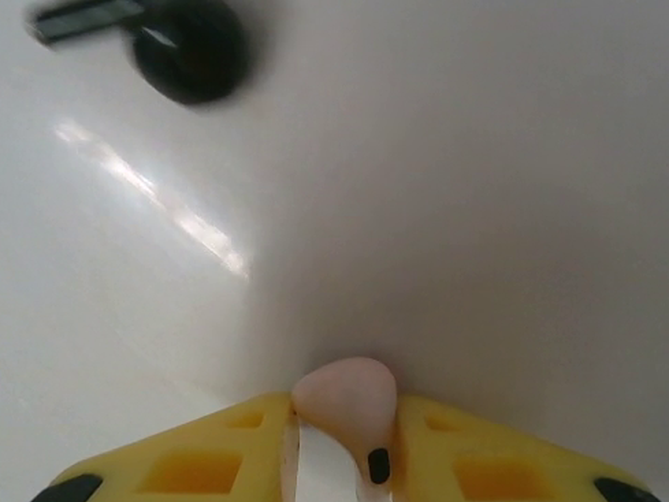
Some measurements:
Comparing the surface at <47, 382> with the black earbud @ <170, 36>, the object at greater depth is the surface at <47, 382>.
The real-world distance between the surface at <64, 341> and the black earbud @ <170, 36> is approximately 6.4 cm.
From the surface at <47, 382> to the surface at <257, 374> it is 4.5 cm.
The pink earbud @ <344, 389> has a depth from the camera of 8.4 cm.
The range from the camera to the surface at <390, 304> is 8.6 cm.
Of the surface at <257, 374> and the surface at <178, 487>, the camera is farther from the surface at <257, 374>.
